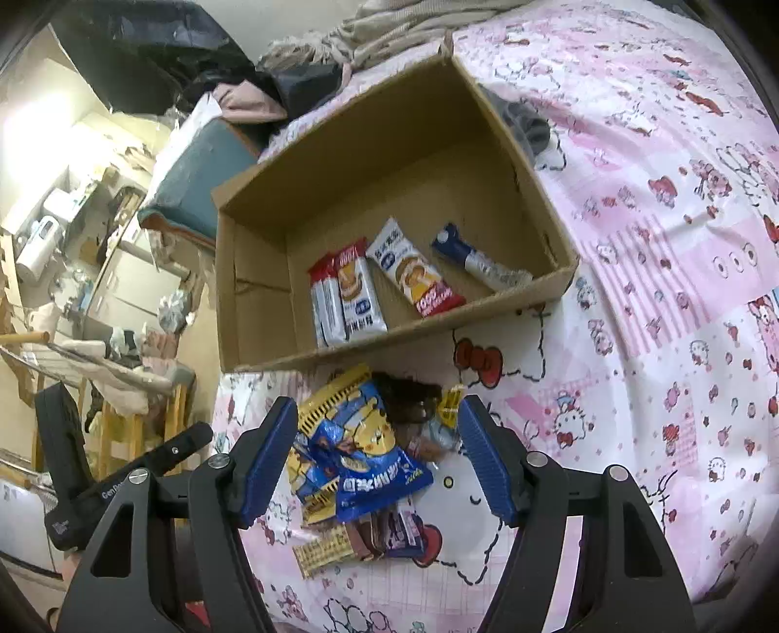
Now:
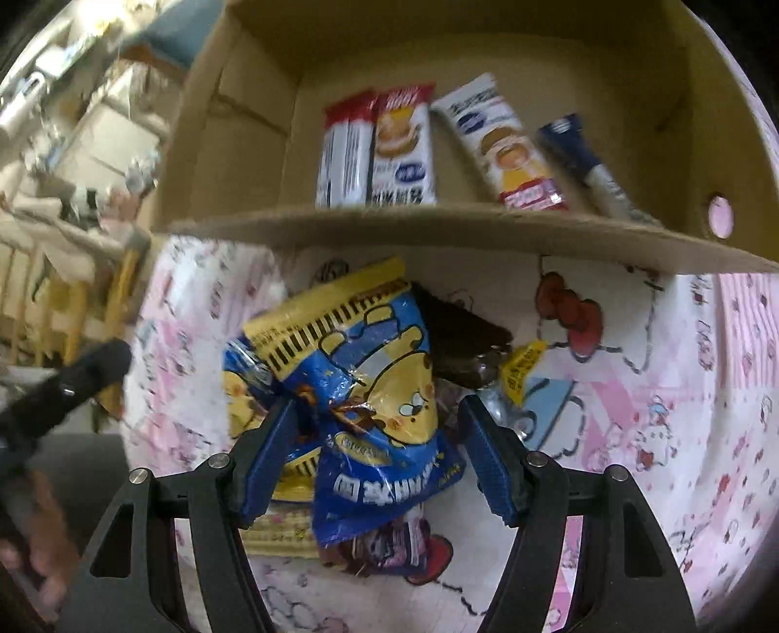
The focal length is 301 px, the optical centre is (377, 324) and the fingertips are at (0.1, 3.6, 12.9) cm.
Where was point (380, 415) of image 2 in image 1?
[361, 444]
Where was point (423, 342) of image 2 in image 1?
[379, 403]
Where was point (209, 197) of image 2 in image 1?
[252, 346]
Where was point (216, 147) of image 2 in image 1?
[247, 315]
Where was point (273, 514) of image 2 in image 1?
[322, 531]
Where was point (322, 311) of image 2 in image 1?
[324, 399]
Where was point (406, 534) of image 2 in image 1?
[401, 521]
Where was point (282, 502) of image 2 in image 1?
[325, 520]
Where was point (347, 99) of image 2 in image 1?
[317, 262]
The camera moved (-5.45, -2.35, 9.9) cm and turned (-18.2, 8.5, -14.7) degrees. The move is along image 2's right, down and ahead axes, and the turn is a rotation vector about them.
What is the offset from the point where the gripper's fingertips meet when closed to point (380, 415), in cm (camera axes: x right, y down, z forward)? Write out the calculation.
In image 1: (361, 444)
Lens distortion: too large to triangulate
Estimated depth ≈ 10.4 cm
Right of the camera ≈ 0.1 cm
Down from the camera ≈ 3.3 cm
Offset = (right, down, depth) − fingertips = (0.1, 3.3, 10.4) − (0.1, 3.6, 12.9) = (0.0, -0.3, -2.5) cm
Is that point where the fingertips would close? maybe
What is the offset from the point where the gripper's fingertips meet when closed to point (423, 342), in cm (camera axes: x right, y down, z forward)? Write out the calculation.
In image 1: (379, 403)
Lens distortion: small
Without the rotation = (379, 403) rotated by (18.2, -8.5, 14.7) degrees = (327, 299)
Parallax in x = 327 − 423 = -96 px
Pixels from centre = 327 − 377 = -50 px
Depth = (focal length × move right − pixels from centre × move ahead) ÷ parallax = (301 × (-5.45) − (-50) × 9.9) ÷ (-96) = (-1640.45 − (-495)) ÷ (-96) = -1145.45 ÷ (-96) = 11.9 cm
Right of the camera = (x − centre x) × depth ÷ focal length = (423 − 377) × 11.9 ÷ 301 = 1.8 cm
Down from the camera = (y − centre y) × depth ÷ focal length = (342 − 324) × 11.9 ÷ 301 = 0.7 cm
Offset = (right, down, depth) − fingertips = (1.8, 0.7, 11.9) − (0.1, 3.6, 12.9) = (1.7, -2.9, -1.0) cm
Is that point where the fingertips would close? no
